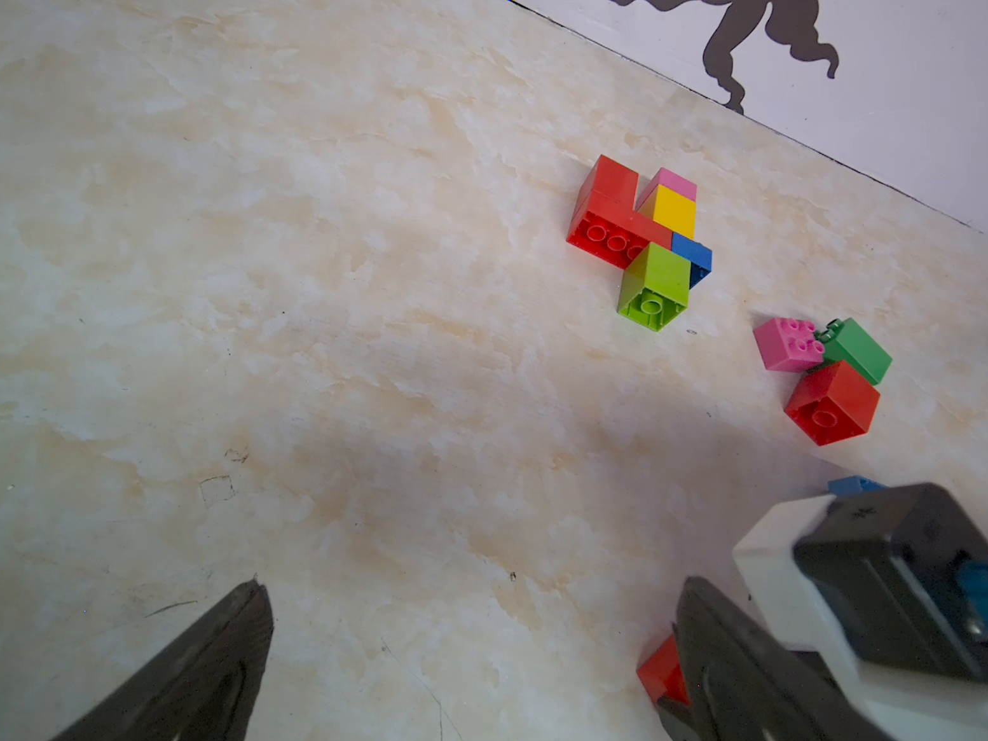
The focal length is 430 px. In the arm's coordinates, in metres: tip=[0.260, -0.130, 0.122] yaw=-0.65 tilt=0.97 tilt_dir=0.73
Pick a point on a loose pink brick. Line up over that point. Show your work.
Loose pink brick: at (788, 345)
Where the gripper would land: (401, 604)
Gap right in the image ≈ 0.259 m
Gap up in the image ≈ 0.150 m
Image right, in the arm's axes = (cos(yaw), sin(yaw)) = (cos(-0.65), sin(-0.65)) = (0.796, -0.605)
Image up, in the arm's axes = (-sin(yaw), cos(yaw)) = (0.605, 0.796)
Move = gap right × image right + gap up × image up = 0.259 × (0.796, -0.605) + 0.150 × (0.605, 0.796) = (0.297, -0.037) m
New position = tip + move = (0.260, -0.130) + (0.297, -0.037) = (0.557, -0.167) m
Length of the move = √(0.297² + (-0.037)²) = 0.299 m
Already lined up (within 0.02 m)? 0.299 ≥ 0.02, so no
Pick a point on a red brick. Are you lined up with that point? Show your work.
Red brick: at (832, 402)
Where the gripper would land: (401, 604)
Gap right in the image ≈ 0.271 m
Gap up in the image ≈ 0.108 m
Image right, in the arm's axes = (cos(yaw), sin(yaw)) = (cos(-0.65), sin(-0.65)) = (0.796, -0.605)
Image up, in the arm's axes = (-sin(yaw), cos(yaw)) = (0.605, 0.796)
Move = gap right × image right + gap up × image up = 0.271 × (0.796, -0.605) + 0.108 × (0.605, 0.796) = (0.281, -0.078) m
New position = tip + move = (0.260, -0.130) + (0.281, -0.078) = (0.541, -0.208) m
Length of the move = √(0.281² + (-0.078)²) = 0.292 m
Lined up (within 0.02 m)? 0.292 ≥ 0.02, so no
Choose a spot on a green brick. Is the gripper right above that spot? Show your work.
Green brick: at (857, 351)
Where the gripper would land: (401, 604)
Gap right in the image ≈ 0.305 m
Gap up in the image ≈ 0.145 m
Image right, in the arm's axes = (cos(yaw), sin(yaw)) = (cos(-0.65), sin(-0.65)) = (0.796, -0.605)
Image up, in the arm's axes = (-sin(yaw), cos(yaw)) = (0.605, 0.796)
Move = gap right × image right + gap up × image up = 0.305 × (0.796, -0.605) + 0.145 × (0.605, 0.796) = (0.331, -0.069) m
New position = tip + move = (0.260, -0.130) + (0.331, -0.069) = (0.591, -0.199) m
Length of the move = √(0.331² + (-0.069)²) = 0.338 m
Lined up (within 0.02 m)? 0.338 ≥ 0.02, so no
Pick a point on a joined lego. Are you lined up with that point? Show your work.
Joined lego: at (641, 230)
Where the gripper would land: (401, 604)
Gap right in the image ≈ 0.143 m
Gap up in the image ≈ 0.209 m
Image right, in the arm's axes = (cos(yaw), sin(yaw)) = (cos(-0.65), sin(-0.65)) = (0.796, -0.605)
Image up, in the arm's axes = (-sin(yaw), cos(yaw)) = (0.605, 0.796)
Move = gap right × image right + gap up × image up = 0.143 × (0.796, -0.605) + 0.209 × (0.605, 0.796) = (0.240, 0.080) m
New position = tip + move = (0.260, -0.130) + (0.240, 0.080) = (0.500, -0.050) m
Length of the move = √(0.240² + 0.080²) = 0.253 m
Lined up (within 0.02 m)? 0.253 ≥ 0.02, so no
